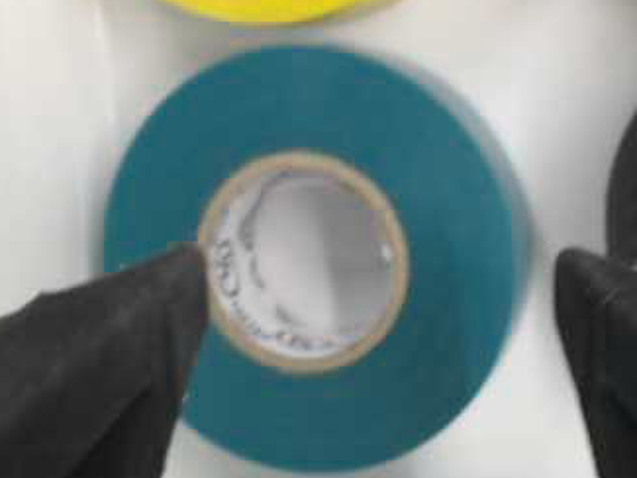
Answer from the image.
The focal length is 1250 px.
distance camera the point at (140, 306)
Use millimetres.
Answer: 140 millimetres
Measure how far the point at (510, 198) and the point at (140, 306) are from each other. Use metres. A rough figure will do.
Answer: 0.08 metres
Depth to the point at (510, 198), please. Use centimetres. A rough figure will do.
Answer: 20 centimetres
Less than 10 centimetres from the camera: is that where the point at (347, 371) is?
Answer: Nope
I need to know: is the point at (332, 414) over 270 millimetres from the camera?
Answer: Nope
